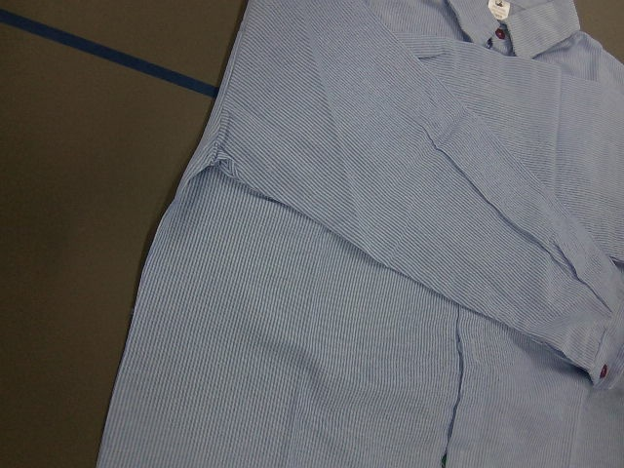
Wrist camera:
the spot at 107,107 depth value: 33.9 cm
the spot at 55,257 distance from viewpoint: 31.2 cm
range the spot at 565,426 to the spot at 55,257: 44.3 cm
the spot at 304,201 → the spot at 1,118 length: 22.5 cm
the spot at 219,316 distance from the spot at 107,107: 17.7 cm
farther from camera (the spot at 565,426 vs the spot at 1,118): the spot at 565,426
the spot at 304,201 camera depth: 36.9 cm
